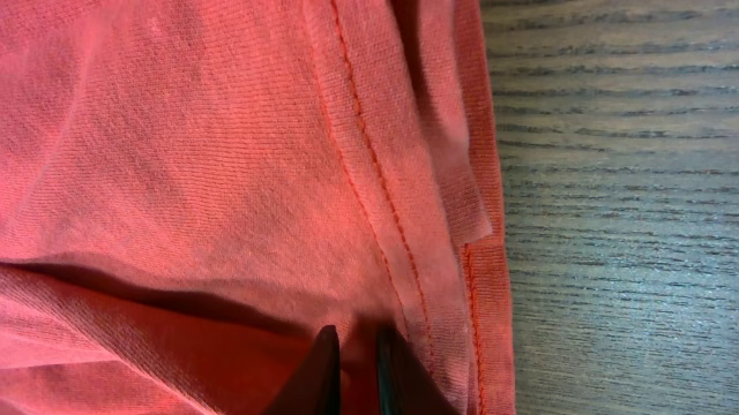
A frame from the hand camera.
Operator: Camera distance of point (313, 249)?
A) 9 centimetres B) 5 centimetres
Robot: A
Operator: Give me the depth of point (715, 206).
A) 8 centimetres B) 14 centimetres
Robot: A
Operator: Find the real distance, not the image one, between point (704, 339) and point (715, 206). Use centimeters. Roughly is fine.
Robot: 4 centimetres
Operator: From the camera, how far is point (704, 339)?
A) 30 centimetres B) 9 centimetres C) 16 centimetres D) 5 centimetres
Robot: B
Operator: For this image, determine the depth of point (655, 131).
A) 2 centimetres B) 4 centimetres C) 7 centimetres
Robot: C
